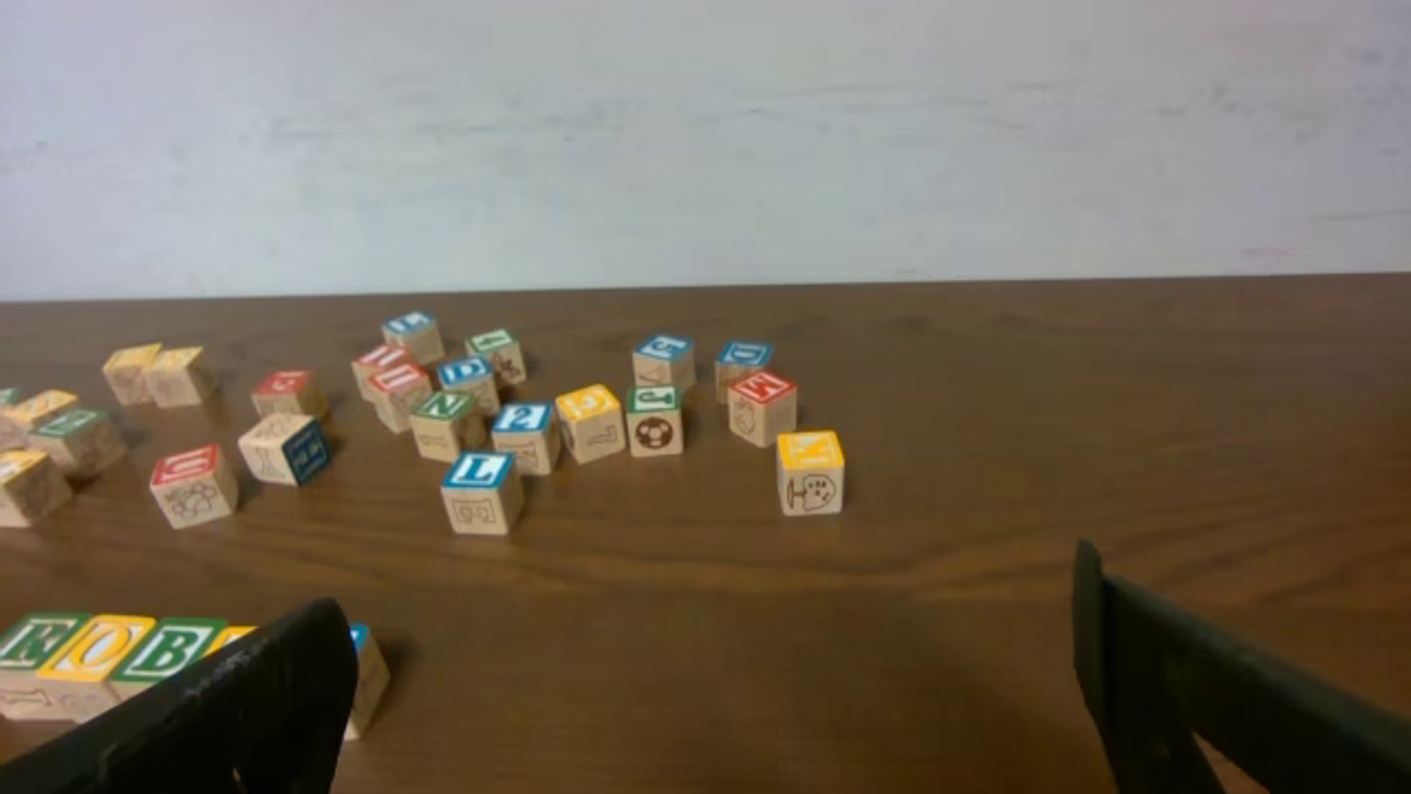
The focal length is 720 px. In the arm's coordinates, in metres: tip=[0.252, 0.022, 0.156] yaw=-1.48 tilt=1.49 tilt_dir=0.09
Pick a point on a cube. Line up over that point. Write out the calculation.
Cube: pixel (481, 492)
Going straight down, the gripper lands: below the image
Offset right in the image ≈ -0.114 m
Offset up in the image ≈ 0.213 m
Image right, in the arm's axes = (cos(yaw), sin(yaw)) = (cos(-1.48), sin(-1.48)) = (0.091, -0.996)
Image up, in the arm's axes = (-sin(yaw), cos(yaw)) = (0.996, 0.091)
Move = offset right * image right + offset up * image up = -0.114 * (0.091, -0.996) + 0.213 * (0.996, 0.091) = (0.202, 0.133) m
New position = tip + move = (0.252, 0.022) + (0.202, 0.133) = (0.454, 0.155) m
Distance to move = sqrt(0.202^2 + 0.133^2) = 0.242 m
Lined up before the move (within 0.02 m)? 0.242 >= 0.02, so no
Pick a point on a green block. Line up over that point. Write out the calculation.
Green block: pixel (40, 631)
Going straight down, the gripper lands: below the image
Offset right in the image ≈ -0.273 m
Offset up in the image ≈ 0.135 m
Image right, in the arm's axes = (cos(yaw), sin(yaw)) = (cos(-1.48), sin(-1.48)) = (0.091, -0.996)
Image up, in the arm's axes = (-sin(yaw), cos(yaw)) = (0.996, 0.091)
Move = offset right * image right + offset up * image up = -0.273 * (0.091, -0.996) + 0.135 * (0.996, 0.091) = (0.110, 0.284) m
New position = tip + move = (0.252, 0.022) + (0.110, 0.284) = (0.362, 0.306) m
Distance to move = sqrt(0.110^2 + 0.284^2) = 0.305 m
Lined up before the move (within 0.02 m)? 0.305 >= 0.02, so no
